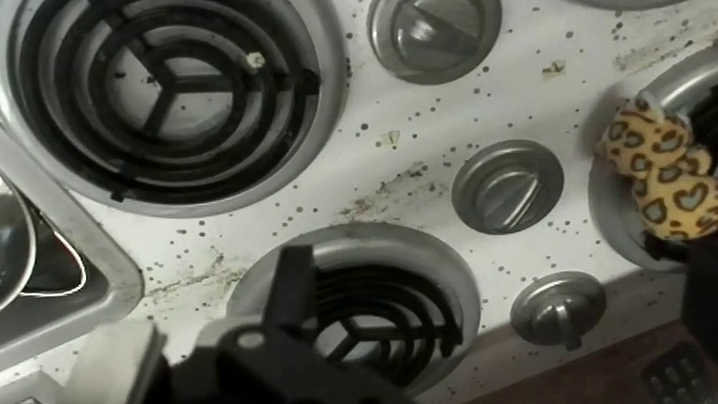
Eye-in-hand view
Query: I want to know how far pixel (385, 138) is from the yellow leopard-print toy seen at (672, 173). In inches, please. Format: JSON
Result: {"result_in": 4.7}
Query: Judging from the image, how far is pixel (66, 94) from pixel (346, 59)? In inches, please. Format: JSON
Result: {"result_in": 4.3}
Query: depth from camera for the yellow leopard-print toy seen at (672, 173)
In inches, please. Format: JSON
Result: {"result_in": 10.6}
Query: I want to know how far pixel (136, 51) is from the white stove seen at (583, 45). In inches, please. Format: JSON
Result: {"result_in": 7.1}
Query: What's the depth of the white stove seen at (583, 45) in this frame? In inches, please. Format: JSON
Result: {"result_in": 11.2}
